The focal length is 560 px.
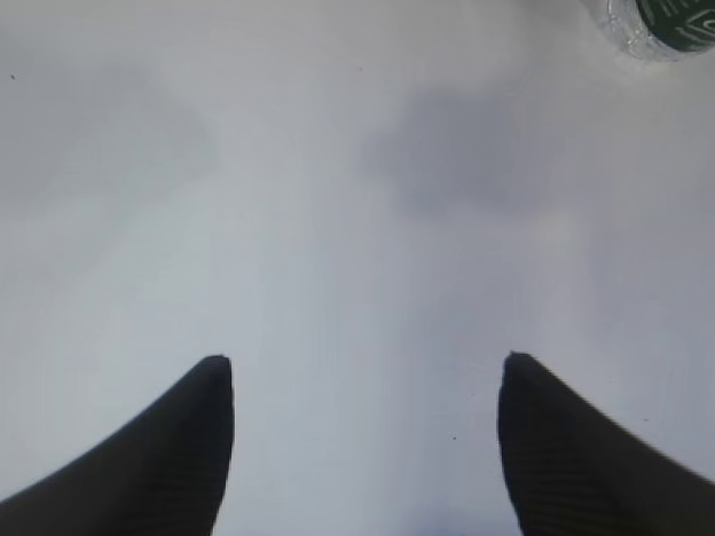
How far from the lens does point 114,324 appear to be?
0.901 feet

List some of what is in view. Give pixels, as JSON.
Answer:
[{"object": "water bottle", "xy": [666, 21]}]

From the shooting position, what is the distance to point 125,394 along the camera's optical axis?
0.278 metres

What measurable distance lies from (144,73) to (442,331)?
194 mm

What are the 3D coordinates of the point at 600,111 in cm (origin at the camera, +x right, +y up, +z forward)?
(12.7, 8.2, 29.4)

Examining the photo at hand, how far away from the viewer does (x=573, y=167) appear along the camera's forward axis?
29.5cm

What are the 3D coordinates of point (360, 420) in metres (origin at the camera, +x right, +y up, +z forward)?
(0.001, -0.078, 0.293)

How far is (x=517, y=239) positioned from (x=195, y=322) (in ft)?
0.555

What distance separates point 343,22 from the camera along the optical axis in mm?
275

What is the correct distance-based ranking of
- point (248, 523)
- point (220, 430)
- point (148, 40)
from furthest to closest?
point (248, 523), point (148, 40), point (220, 430)

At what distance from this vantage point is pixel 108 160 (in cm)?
26.8

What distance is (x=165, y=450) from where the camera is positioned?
8.4 cm

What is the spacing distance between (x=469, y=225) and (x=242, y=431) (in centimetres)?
15.5

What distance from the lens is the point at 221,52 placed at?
0.269 m

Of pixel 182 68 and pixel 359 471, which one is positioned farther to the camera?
pixel 359 471

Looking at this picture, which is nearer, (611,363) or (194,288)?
(194,288)

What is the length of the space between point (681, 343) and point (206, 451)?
290 mm

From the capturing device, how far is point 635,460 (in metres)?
0.079
